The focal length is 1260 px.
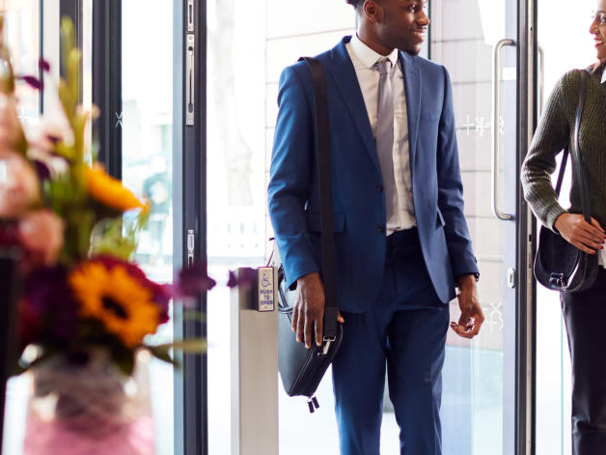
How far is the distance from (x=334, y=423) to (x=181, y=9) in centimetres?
364

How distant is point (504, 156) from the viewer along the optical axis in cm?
447

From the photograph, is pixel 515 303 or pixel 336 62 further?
pixel 515 303

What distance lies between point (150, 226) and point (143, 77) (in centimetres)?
46

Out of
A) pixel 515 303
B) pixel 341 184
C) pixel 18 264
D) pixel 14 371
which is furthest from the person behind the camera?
pixel 515 303

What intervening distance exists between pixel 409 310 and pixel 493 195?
117cm

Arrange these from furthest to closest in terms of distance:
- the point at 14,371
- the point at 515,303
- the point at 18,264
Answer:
the point at 515,303
the point at 14,371
the point at 18,264

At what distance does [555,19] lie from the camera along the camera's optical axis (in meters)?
5.39

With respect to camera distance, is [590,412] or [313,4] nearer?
[590,412]

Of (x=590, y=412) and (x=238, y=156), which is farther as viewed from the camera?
(x=238, y=156)

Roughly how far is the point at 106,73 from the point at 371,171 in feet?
3.80

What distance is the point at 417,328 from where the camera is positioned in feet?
10.7

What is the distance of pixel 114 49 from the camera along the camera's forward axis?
4031 millimetres

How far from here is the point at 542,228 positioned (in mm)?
3453

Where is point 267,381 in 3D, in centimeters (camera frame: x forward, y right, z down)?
(305, -8, 37)

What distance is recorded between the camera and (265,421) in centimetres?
303

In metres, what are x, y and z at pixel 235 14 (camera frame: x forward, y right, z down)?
(7.44, -0.38, -1.23)

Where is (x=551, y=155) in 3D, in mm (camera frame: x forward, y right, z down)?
(3471, 686, -201)

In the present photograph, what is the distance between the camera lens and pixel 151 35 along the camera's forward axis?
3987 millimetres

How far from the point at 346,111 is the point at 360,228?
31 centimetres

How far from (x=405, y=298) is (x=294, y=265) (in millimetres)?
310

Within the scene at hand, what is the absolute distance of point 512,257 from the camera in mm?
4404

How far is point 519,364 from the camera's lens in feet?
14.3
